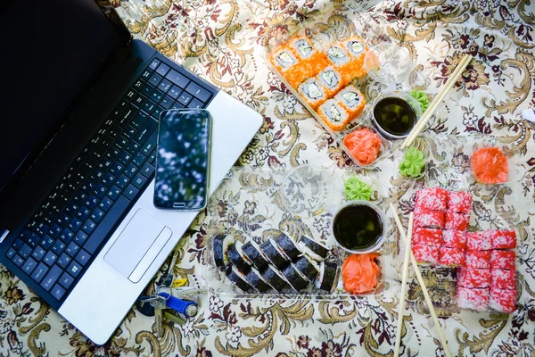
Prompt: which is bigger between the black smartphone and the laptop keyboard
Response: the laptop keyboard

Prompt: From this photo, how wide is the black smartphone (centimetres)?
Response: 7.4 cm

Prompt: will need to grip the chopsticks seen at (437, 101), how wide is it
(Unit: centimetres)
Response: 1.1 cm

